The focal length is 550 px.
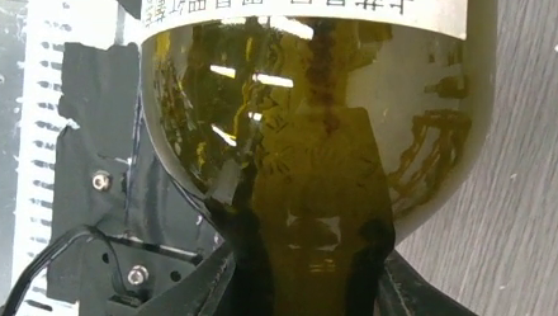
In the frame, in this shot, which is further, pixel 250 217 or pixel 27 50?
pixel 27 50

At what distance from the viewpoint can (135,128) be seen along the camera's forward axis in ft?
0.97

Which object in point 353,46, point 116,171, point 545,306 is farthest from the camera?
point 116,171

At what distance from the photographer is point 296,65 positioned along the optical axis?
0.09m

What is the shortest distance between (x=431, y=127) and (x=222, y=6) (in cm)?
4.2

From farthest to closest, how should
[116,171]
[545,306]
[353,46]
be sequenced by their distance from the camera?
[116,171] > [545,306] > [353,46]

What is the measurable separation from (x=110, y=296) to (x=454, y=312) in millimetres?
256

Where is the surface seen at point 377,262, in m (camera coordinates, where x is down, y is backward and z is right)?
(0.021, -0.110, 0.020)

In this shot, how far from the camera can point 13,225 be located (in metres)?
0.32

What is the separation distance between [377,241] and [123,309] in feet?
0.77

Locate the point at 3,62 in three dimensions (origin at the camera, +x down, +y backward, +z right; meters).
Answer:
(-0.051, -0.306, -0.147)

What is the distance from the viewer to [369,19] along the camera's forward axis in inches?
3.45

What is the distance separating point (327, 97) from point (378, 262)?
0.04 meters

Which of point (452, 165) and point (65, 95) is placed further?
point (65, 95)

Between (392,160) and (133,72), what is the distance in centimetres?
21.8

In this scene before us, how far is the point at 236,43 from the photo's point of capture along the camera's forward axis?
0.09 m

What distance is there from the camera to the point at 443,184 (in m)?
0.11

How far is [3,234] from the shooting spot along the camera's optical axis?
0.33 m

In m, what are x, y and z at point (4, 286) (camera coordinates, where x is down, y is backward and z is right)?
(0.076, -0.332, -0.162)

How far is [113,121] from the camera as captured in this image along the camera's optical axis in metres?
0.29

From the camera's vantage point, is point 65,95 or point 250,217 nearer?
point 250,217

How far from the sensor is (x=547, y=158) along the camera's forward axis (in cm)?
24.8

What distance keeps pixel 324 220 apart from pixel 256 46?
3.3 cm
